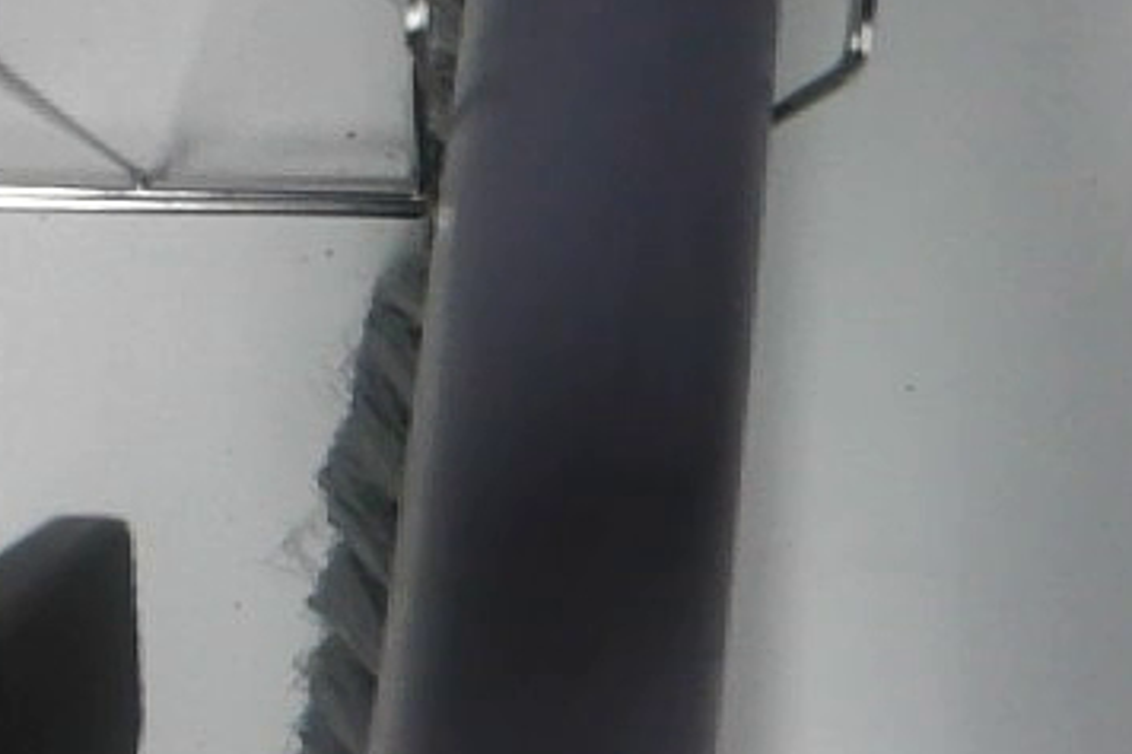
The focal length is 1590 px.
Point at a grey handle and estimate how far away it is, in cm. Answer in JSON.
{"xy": [602, 141], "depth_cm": 14.6}
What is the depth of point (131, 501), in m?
0.23
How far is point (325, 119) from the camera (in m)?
0.24
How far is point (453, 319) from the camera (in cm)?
15.0
